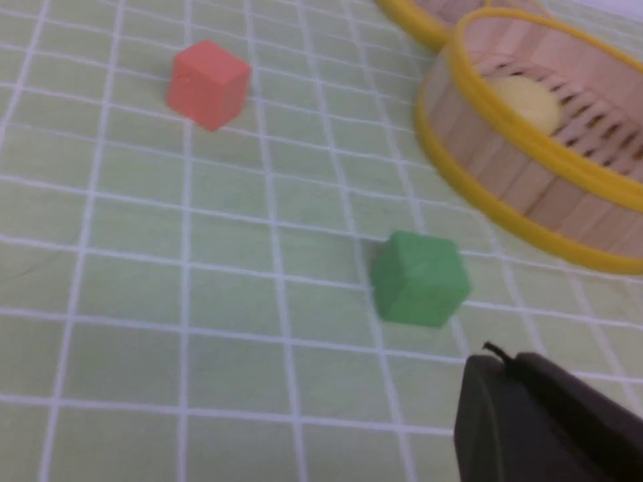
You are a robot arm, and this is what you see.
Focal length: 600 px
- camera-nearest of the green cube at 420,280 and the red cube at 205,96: green cube
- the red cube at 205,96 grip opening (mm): 51
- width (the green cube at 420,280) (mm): 53
